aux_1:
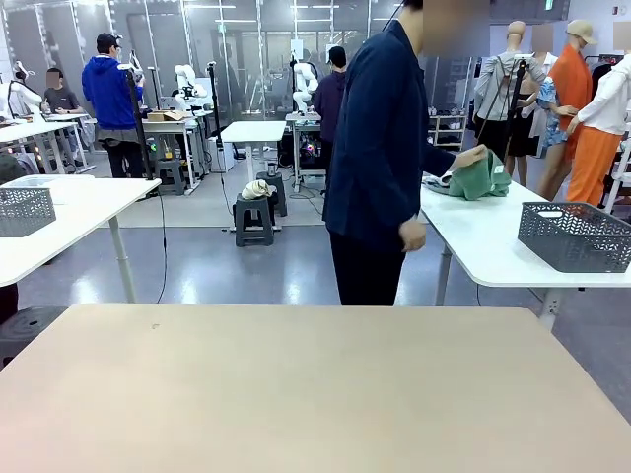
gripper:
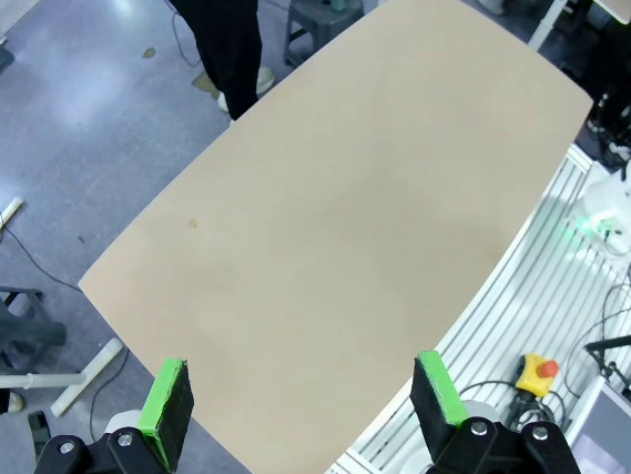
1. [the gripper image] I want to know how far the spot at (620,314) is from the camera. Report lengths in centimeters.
About 84.4 cm
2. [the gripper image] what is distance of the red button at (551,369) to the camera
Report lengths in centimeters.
About 71.1 cm
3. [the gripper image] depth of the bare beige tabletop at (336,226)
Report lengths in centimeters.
About 75.5 cm
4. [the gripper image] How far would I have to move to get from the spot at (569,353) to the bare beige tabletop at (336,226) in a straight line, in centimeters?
About 65.5 cm
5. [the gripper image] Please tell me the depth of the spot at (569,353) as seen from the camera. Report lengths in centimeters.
About 81.6 cm
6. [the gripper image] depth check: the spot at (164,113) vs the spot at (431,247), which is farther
The spot at (164,113)
